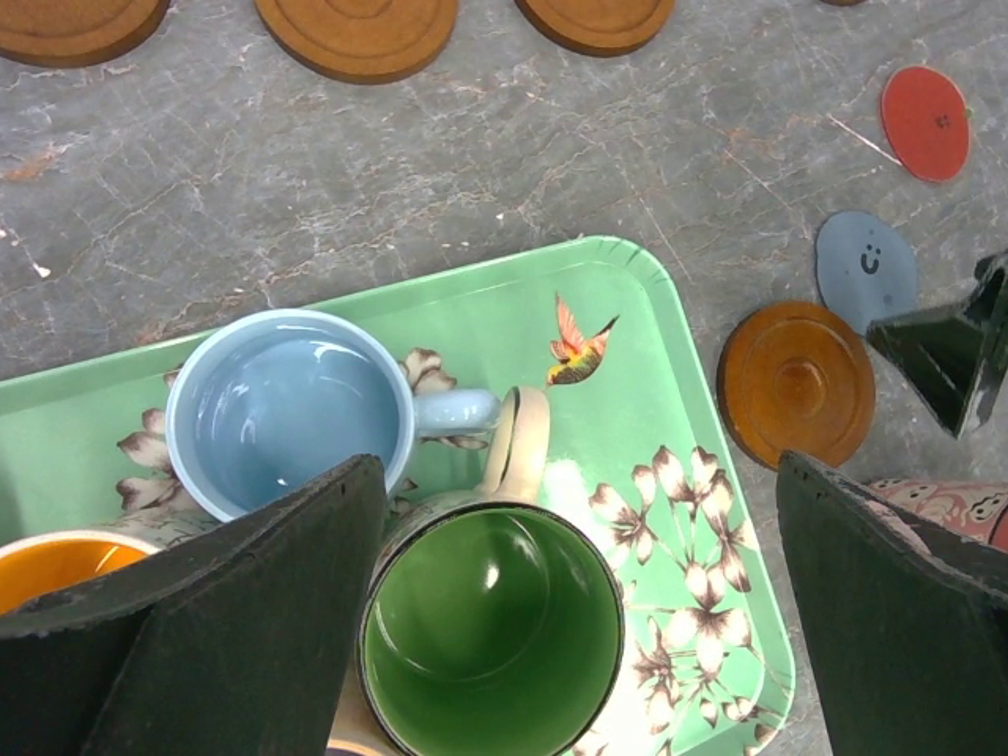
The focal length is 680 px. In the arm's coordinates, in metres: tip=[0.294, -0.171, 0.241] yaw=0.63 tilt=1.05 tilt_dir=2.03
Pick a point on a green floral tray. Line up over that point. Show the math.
Green floral tray: at (33, 449)
Where the gripper would land: (481, 474)
Offset right in the picture ≈ -0.197 m
Offset up in the picture ≈ 0.014 m
Picture right, in the arm's axes = (cos(yaw), sin(yaw)) = (cos(0.63), sin(0.63)) = (0.808, 0.589)
Picture up, in the arm's axes = (-sin(yaw), cos(yaw)) = (-0.589, 0.808)
Move = offset right × picture right + offset up × picture up = -0.197 × (0.808, 0.589) + 0.014 × (-0.589, 0.808) = (-0.167, -0.105) m
New position = tip + move = (0.294, -0.171) + (-0.167, -0.105) = (0.127, -0.276) m
Distance to move = √((-0.167)² + (-0.105)²) = 0.197 m
Lined up before moving (within 0.02 m)? 0.197 ≥ 0.02, so no
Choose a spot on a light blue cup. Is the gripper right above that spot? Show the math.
Light blue cup: at (289, 400)
Where the gripper would land: (481, 474)
Offset right in the picture ≈ -0.088 m
Offset up in the picture ≈ 0.038 m
Picture right, in the arm's axes = (cos(yaw), sin(yaw)) = (cos(0.63), sin(0.63)) = (0.808, 0.589)
Picture up, in the arm's axes = (-sin(yaw), cos(yaw)) = (-0.589, 0.808)
Move = offset right × picture right + offset up × picture up = -0.088 × (0.808, 0.589) + 0.038 × (-0.589, 0.808) = (-0.093, -0.021) m
New position = tip + move = (0.294, -0.171) + (-0.093, -0.021) = (0.201, -0.192) m
Distance to move = √((-0.093)² + (-0.021)²) = 0.095 m
Lined up (within 0.02 m)? 0.095 ≥ 0.02, so no
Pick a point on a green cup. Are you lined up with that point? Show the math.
Green cup: at (493, 622)
Where the gripper would land: (481, 474)
Offset right in the picture ≈ 0.015 m
Offset up in the picture ≈ -0.076 m
Picture right, in the arm's axes = (cos(yaw), sin(yaw)) = (cos(0.63), sin(0.63)) = (0.808, 0.589)
Picture up, in the arm's axes = (-sin(yaw), cos(yaw)) = (-0.589, 0.808)
Move = offset right × picture right + offset up × picture up = 0.015 × (0.808, 0.589) + (-0.076) × (-0.589, 0.808) = (0.057, -0.053) m
New position = tip + move = (0.294, -0.171) + (0.057, -0.053) = (0.351, -0.224) m
Distance to move = √(0.057² + (-0.053)²) = 0.078 m
Lined up (within 0.02 m)? 0.078 ≥ 0.02, so no
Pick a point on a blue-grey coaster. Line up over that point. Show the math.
Blue-grey coaster: at (865, 252)
Where the gripper would land: (481, 474)
Offset right in the picture ≈ 0.268 m
Offset up in the picture ≈ 0.149 m
Picture right, in the arm's axes = (cos(yaw), sin(yaw)) = (cos(0.63), sin(0.63)) = (0.808, 0.589)
Picture up, in the arm's axes = (-sin(yaw), cos(yaw)) = (-0.589, 0.808)
Move = offset right × picture right + offset up × picture up = 0.268 × (0.808, 0.589) + 0.149 × (-0.589, 0.808) = (0.129, 0.278) m
New position = tip + move = (0.294, -0.171) + (0.129, 0.278) = (0.423, 0.107) m
Distance to move = √(0.129² + 0.278²) = 0.306 m
Lined up before moving (within 0.02 m)? 0.306 ≥ 0.02, so no
